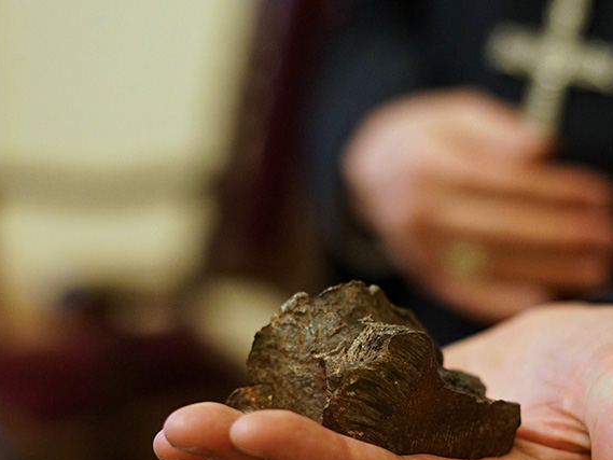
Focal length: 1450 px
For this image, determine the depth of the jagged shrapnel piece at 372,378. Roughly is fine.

The range from the camera to the jagged shrapnel piece at 372,378 is 44 centimetres.

